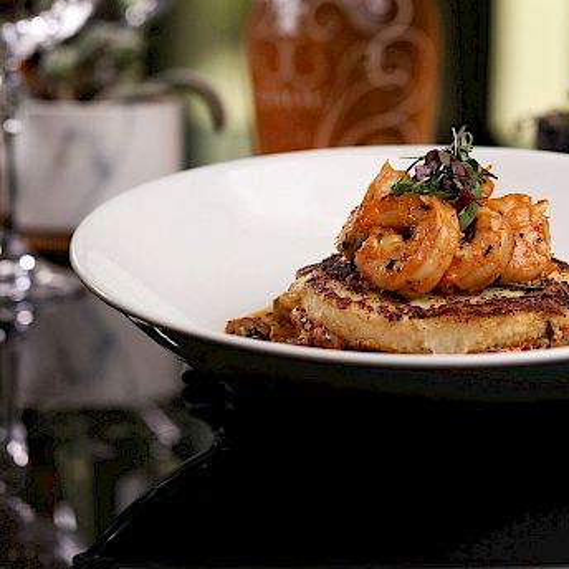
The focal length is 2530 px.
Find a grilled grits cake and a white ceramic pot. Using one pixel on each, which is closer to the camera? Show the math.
Grilled grits cake: at (434, 272), depth ≈ 92.1 cm
White ceramic pot: at (91, 156), depth ≈ 117.1 cm
Compare the depths: 92.1 < 117.1
Answer: grilled grits cake
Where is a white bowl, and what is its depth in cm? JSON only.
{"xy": [310, 196], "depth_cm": 106.8}
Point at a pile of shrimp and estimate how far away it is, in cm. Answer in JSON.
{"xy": [440, 242], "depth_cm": 92.3}
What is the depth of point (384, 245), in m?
0.931
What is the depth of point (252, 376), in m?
0.868
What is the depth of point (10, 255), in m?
1.149
